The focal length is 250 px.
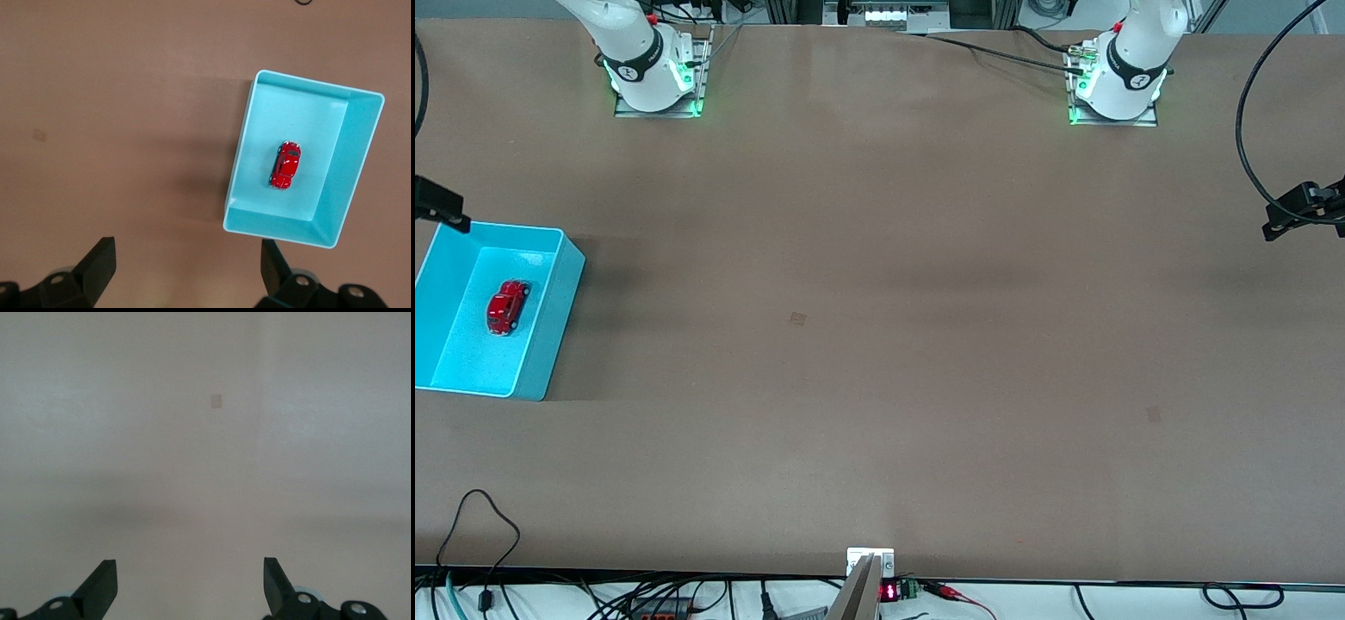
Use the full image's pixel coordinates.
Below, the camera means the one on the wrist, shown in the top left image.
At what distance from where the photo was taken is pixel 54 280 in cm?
10.4

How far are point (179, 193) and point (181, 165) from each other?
68mm

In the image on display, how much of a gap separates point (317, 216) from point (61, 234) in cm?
63.0

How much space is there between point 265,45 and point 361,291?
20.56 inches

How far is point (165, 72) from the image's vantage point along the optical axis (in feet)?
1.767

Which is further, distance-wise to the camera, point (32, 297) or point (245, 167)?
point (245, 167)

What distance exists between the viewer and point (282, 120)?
0.556 metres

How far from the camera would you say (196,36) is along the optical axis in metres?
0.523

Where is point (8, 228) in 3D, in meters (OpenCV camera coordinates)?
(-0.497, 0.183, 0.614)

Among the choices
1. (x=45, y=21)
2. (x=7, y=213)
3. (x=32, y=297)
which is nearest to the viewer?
(x=32, y=297)

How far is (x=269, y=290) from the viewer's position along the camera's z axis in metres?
0.127

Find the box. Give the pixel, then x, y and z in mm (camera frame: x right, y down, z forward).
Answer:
(360, 161), at (294, 12, 470)

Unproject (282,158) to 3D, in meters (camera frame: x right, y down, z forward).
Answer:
(0.164, 0.008, 0.539)

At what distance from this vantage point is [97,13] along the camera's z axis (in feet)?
1.688

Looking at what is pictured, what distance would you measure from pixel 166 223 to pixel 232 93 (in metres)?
0.348

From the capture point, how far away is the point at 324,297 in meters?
0.100

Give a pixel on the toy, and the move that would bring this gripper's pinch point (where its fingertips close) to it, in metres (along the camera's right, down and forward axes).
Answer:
(286,164), offset (0.180, -0.039, 0.369)

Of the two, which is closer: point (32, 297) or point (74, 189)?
point (32, 297)

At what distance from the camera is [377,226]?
61.1cm
